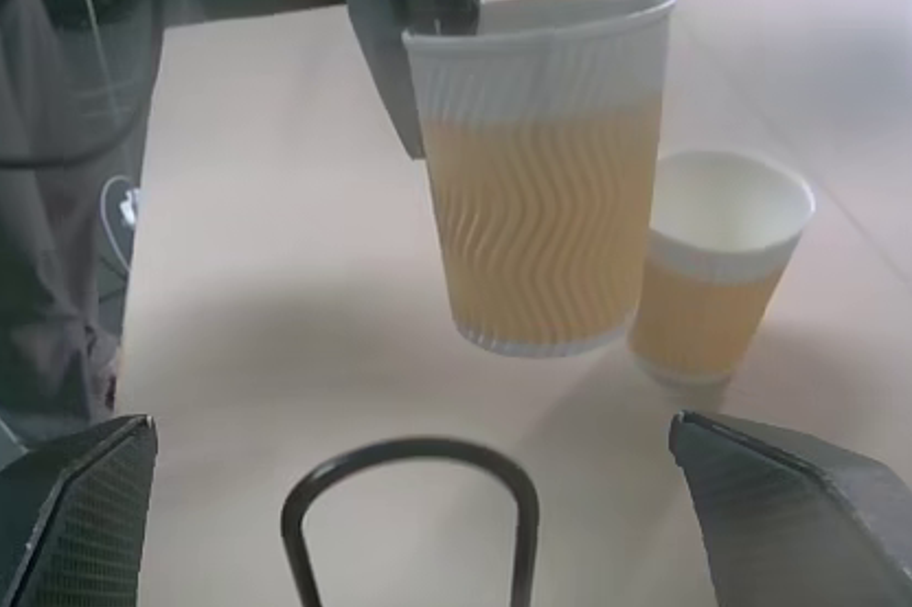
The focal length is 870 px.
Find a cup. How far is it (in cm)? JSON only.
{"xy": [542, 104], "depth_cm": 20.8}
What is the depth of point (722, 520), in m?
0.09
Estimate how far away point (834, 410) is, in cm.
37.1
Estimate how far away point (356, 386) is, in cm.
40.8
